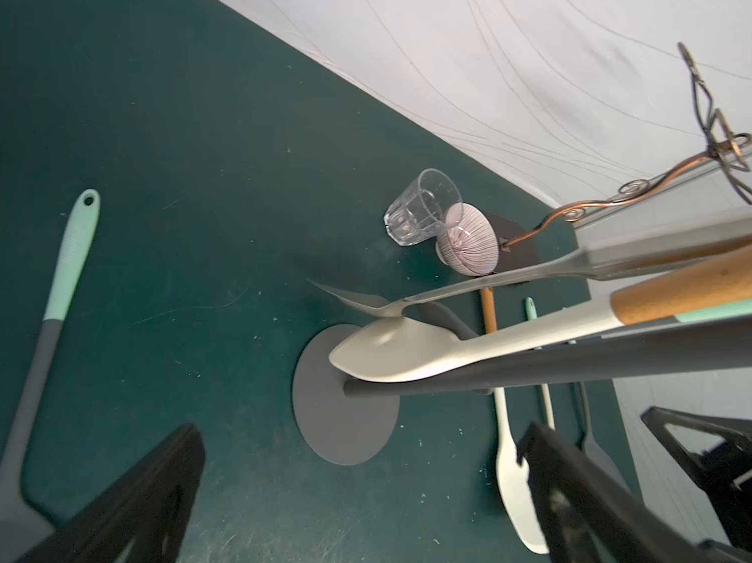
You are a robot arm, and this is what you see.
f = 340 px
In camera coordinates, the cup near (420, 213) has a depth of 45 centimetres.
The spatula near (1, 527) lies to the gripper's left.
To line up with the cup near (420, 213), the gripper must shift right.
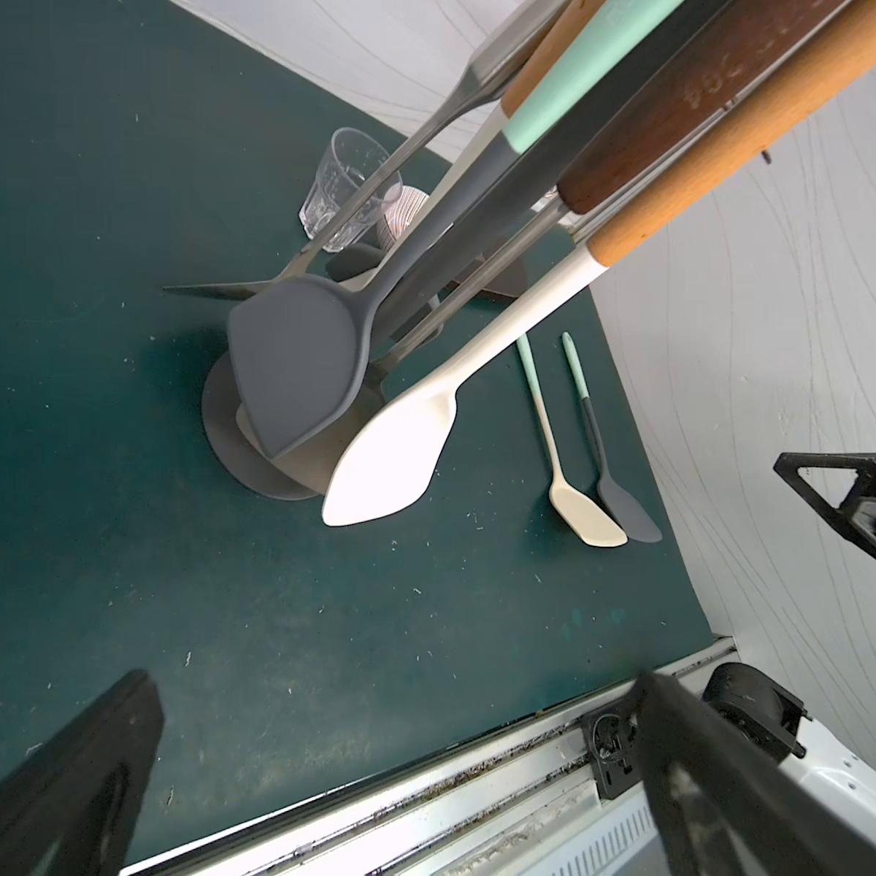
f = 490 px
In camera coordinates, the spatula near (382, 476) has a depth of 32 centimetres.
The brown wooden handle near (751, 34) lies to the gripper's right.
